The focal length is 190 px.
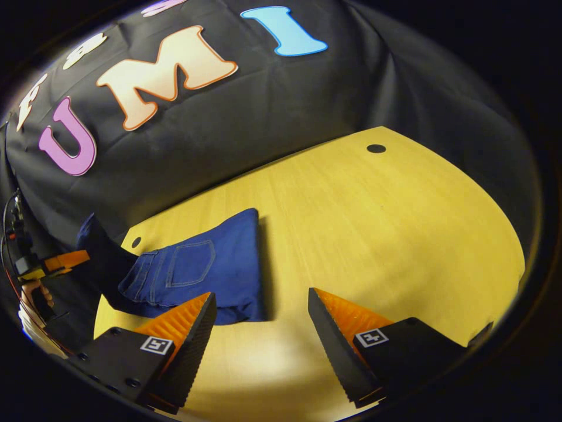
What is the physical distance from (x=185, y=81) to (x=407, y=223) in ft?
2.03

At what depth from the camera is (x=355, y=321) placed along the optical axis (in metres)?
0.09

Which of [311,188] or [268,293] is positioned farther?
[311,188]

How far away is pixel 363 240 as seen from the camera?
29.0 cm

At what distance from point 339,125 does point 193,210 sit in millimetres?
565

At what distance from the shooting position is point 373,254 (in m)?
0.27

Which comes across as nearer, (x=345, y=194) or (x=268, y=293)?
(x=268, y=293)

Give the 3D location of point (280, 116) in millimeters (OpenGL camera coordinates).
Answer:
(7, 301, -469)

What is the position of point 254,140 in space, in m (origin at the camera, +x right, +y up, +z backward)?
(-0.073, 0.232, -0.509)

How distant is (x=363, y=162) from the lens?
434 millimetres

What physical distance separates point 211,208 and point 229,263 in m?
0.28

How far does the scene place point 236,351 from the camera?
0.21 m

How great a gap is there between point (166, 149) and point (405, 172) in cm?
64.1

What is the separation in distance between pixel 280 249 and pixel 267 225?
0.248 feet

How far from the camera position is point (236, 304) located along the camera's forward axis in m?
0.23

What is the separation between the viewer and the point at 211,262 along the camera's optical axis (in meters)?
0.31

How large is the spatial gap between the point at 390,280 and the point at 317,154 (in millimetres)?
435

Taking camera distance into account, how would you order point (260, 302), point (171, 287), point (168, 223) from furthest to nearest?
point (168, 223) → point (171, 287) → point (260, 302)

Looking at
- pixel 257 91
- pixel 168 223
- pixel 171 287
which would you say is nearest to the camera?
pixel 171 287

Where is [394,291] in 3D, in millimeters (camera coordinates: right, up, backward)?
(166, -126, -208)

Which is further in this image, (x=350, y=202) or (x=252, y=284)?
(x=350, y=202)

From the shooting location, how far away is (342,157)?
1.575 ft

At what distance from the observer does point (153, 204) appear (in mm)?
588
